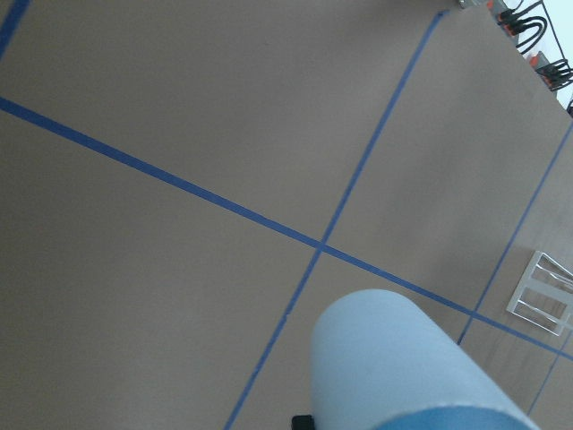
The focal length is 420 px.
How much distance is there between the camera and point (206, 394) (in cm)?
52.4

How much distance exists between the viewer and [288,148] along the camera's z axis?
19.37 inches

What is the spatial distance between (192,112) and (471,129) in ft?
1.415

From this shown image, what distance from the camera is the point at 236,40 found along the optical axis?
431 millimetres

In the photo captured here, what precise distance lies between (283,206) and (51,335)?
28.2 centimetres

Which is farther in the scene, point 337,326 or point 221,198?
point 221,198

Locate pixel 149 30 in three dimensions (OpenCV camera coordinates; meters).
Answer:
(-0.128, -0.176, 0.390)

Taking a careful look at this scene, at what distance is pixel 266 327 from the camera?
543 mm

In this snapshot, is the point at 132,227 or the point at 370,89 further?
the point at 370,89

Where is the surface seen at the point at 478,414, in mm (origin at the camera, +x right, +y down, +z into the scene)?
(48, 49, 104)

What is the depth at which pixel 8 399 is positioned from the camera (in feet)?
1.350

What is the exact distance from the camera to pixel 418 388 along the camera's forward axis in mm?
111

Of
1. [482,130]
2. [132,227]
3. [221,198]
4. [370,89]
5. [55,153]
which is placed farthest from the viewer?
[482,130]

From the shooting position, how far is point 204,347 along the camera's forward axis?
1.658ft

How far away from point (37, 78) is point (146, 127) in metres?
0.098

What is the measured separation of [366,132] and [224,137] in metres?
0.195

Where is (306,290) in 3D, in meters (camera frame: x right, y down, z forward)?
(0.026, 0.099, 0.560)

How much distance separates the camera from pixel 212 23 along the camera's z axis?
0.415 meters

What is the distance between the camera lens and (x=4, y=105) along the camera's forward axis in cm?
35.1

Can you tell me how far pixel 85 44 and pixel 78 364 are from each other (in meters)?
0.318

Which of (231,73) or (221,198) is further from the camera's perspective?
(221,198)

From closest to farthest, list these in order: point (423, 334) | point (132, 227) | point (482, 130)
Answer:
point (423, 334) < point (132, 227) < point (482, 130)

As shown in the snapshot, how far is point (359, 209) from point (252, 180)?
0.167m
